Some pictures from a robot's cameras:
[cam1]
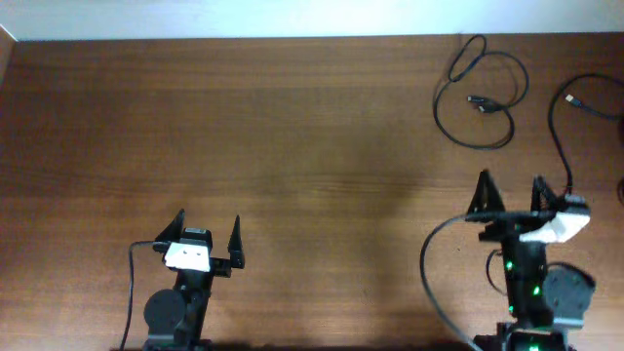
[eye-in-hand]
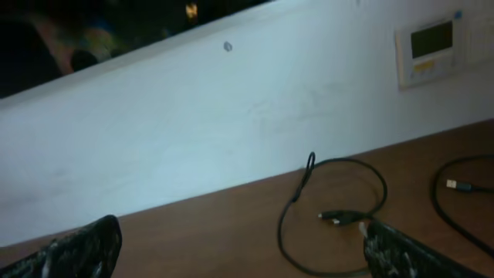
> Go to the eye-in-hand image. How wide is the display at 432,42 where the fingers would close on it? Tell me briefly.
In reality, the display at 432,42 is 52 millimetres wide.
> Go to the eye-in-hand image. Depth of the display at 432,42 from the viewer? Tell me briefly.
Measured from the camera, the display at 432,42 is 518 millimetres away.
